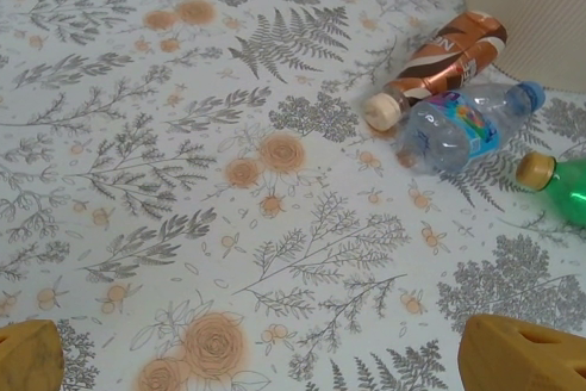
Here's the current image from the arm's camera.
**Question:** Compared with 7 cm, is the brown-labelled bottle at (472, 41) wider?
**Answer:** no

**Question:** what sideways direction should the brown-labelled bottle at (472, 41) move in to be centred in the image horizontally?
**Answer:** left

